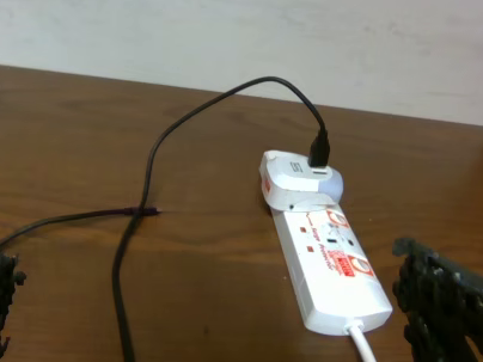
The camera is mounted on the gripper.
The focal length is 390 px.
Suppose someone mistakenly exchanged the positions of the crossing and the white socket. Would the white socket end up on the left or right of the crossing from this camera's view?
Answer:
left
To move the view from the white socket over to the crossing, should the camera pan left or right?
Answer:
left
